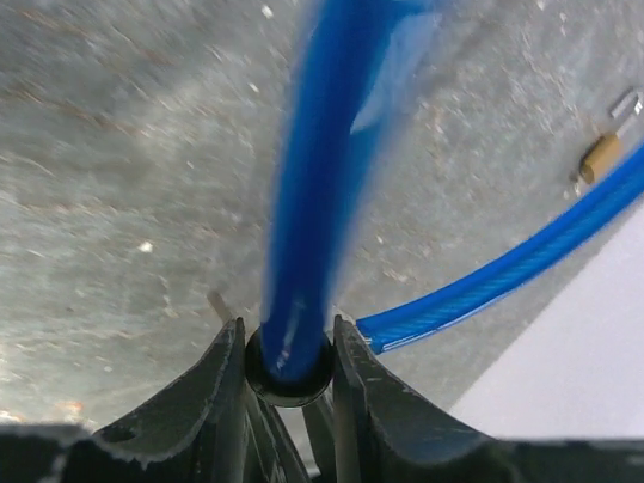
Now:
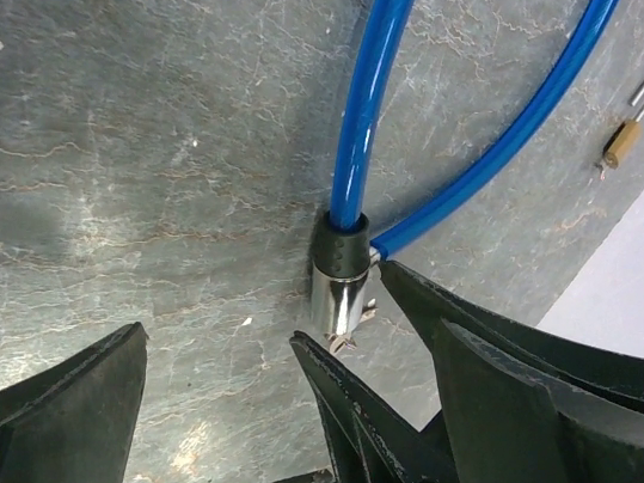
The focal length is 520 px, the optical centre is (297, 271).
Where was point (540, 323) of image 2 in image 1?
[505, 350]
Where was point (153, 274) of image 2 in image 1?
[14, 146]
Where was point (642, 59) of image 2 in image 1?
[624, 65]
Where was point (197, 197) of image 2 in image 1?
[73, 60]
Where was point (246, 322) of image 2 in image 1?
[144, 247]
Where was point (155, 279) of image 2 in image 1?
[18, 153]
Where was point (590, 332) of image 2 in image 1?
[558, 367]
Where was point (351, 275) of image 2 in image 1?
moved
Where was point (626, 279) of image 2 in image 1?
[599, 315]
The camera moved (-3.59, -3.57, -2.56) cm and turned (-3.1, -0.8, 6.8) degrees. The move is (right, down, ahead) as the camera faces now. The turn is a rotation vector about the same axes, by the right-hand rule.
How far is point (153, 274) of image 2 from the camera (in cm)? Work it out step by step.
Same point in image 1: (14, 146)
Lens distortion: small
Corrected for the turn = (14, 146) rotated by (3.1, 0.8, -6.8) degrees = (5, 151)
Shift in x = 5 − 153 = -148 px
Pixels from centre = 5 − 297 = -292 px
Depth = (focal length × move right − pixels from centre × move ahead) ÷ shift = (520 × (-3.59) − (-292) × (-2.56)) ÷ (-148) = (-1866.8 − 747.52) ÷ (-148) = -2614.32 ÷ (-148) = 17.7 cm
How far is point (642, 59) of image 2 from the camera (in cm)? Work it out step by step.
Same point in image 1: (624, 65)
Lens distortion: small
Corrected for the turn = (624, 65) rotated by (3.1, 0.8, -6.8) degrees = (613, -10)
Shift in y = -10 − 59 = -69 px
Pixels from centre = -10 − 271 = -281 px
Depth = (focal length × move down − pixels from centre × move ahead) ÷ shift = (520 × (-3.57) − (-281) × (-2.56)) ÷ (-69) = (-1856.4 − 719.36) ÷ (-69) = -2575.76 ÷ (-69) = 37.3 cm
